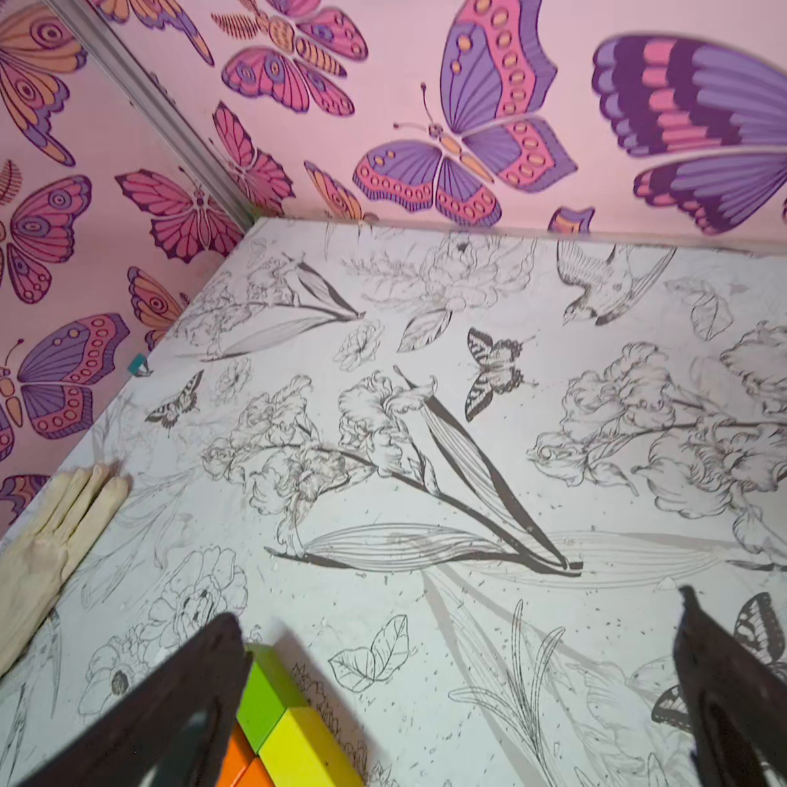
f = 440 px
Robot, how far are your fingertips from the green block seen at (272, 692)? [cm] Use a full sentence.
Measured from the fingertips, the green block seen at (272, 692) is 27.8 cm away.

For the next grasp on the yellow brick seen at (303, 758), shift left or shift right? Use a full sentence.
To bring the tool in line with the yellow brick seen at (303, 758), nudge it left.

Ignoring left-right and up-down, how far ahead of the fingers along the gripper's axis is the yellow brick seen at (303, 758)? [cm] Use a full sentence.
The forward distance from the fingertips along the approach axis to the yellow brick seen at (303, 758) is 8.5 cm.

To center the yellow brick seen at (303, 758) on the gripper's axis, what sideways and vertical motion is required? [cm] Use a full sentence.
The sideways and vertical offset from the gripper's axis to the yellow brick seen at (303, 758) is 9.4 cm to the left and 22.4 cm down.

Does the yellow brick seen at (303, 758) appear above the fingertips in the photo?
No.

